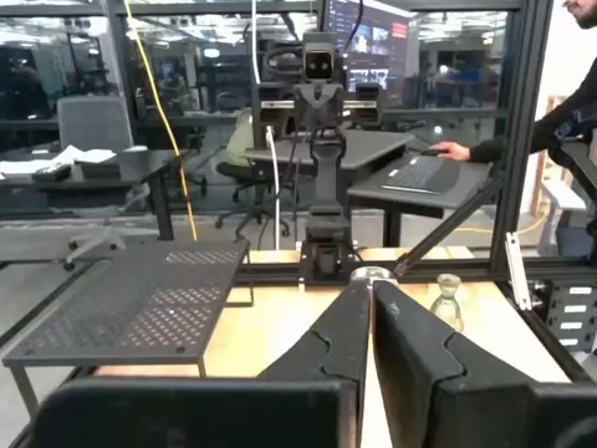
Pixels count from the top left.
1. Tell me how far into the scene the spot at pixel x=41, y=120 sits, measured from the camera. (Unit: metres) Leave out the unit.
3.55
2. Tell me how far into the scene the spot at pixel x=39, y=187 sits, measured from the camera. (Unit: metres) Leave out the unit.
2.03
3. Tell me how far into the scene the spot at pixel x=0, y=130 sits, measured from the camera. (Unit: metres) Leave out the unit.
3.52
